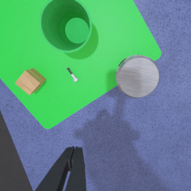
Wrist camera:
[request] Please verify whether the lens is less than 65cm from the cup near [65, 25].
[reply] yes
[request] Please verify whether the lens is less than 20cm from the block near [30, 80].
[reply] no
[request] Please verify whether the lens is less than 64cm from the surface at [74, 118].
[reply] yes
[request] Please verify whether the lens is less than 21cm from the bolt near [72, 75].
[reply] no
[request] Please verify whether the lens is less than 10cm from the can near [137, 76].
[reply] no
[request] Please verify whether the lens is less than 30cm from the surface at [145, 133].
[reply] no
